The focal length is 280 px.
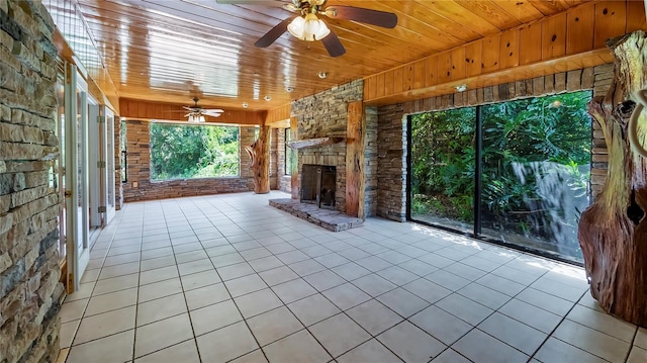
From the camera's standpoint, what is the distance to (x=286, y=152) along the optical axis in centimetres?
898

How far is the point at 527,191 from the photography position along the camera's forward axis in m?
3.59

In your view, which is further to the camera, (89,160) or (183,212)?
(183,212)

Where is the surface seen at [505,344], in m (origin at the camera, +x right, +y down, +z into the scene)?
(1.13, 1.01, 1.76)

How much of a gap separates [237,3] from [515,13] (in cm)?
243

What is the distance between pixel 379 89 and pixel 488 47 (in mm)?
1594

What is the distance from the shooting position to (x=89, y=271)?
2770mm

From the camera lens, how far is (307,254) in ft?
10.8

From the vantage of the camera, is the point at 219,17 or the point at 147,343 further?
the point at 219,17

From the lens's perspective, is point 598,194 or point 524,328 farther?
point 598,194

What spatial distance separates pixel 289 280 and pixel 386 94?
9.85 feet

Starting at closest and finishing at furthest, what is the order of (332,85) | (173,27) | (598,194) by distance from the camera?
(598,194)
(173,27)
(332,85)

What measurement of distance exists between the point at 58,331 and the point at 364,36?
3.37m

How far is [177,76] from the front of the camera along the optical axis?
4.57m

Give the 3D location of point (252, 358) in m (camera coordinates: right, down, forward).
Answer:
(-0.41, 1.01, 1.62)

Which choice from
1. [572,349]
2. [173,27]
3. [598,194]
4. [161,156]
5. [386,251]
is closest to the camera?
[572,349]

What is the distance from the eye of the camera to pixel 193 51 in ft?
11.4

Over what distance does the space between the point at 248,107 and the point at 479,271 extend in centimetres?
655

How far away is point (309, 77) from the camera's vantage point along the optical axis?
460cm

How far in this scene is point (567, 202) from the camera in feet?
10.6

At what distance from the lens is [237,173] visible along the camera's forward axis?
28.8 ft

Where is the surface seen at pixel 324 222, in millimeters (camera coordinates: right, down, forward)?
(8, 650, 4469)

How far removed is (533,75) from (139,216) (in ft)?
20.6
